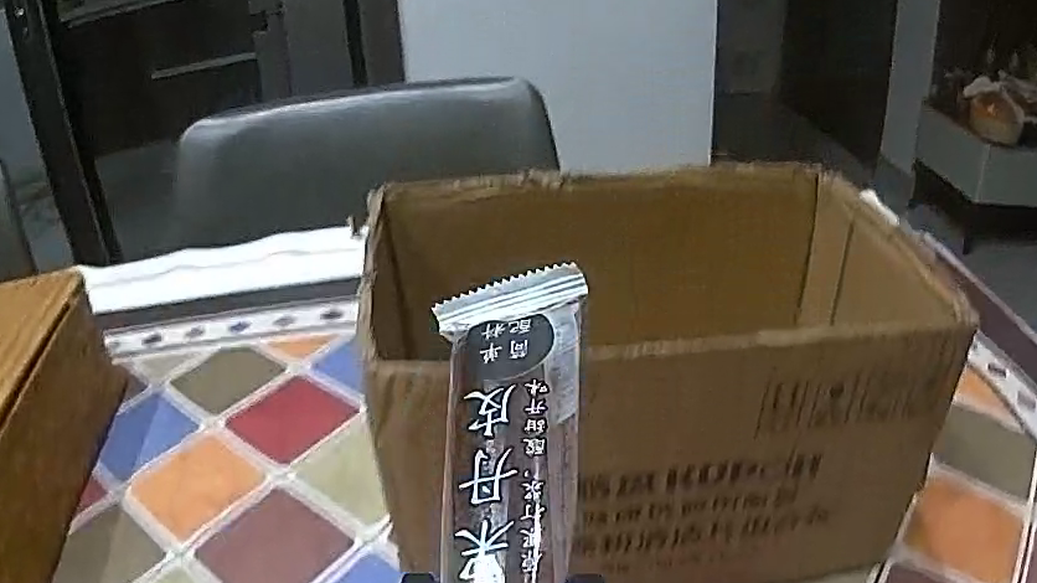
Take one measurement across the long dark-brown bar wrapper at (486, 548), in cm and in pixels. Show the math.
Actual span: about 2.1 cm
Endpoints: (441, 547), (571, 551)
Span in pixels = sqrt((571 - 441)^2 + (551 - 547)^2) = 130 px
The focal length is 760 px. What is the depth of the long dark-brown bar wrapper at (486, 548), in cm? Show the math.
Distance from the camera = focal length * actual span / span in pixels = 760 * 2.1 / 130 = 12.3 cm
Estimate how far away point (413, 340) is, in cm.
40.1
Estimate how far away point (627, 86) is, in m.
1.362
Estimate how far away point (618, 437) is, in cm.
26.7
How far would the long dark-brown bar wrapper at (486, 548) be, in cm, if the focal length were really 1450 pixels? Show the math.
Distance from the camera = focal length * actual span / span in pixels = 1450 * 2.1 / 130 = 23.4 cm
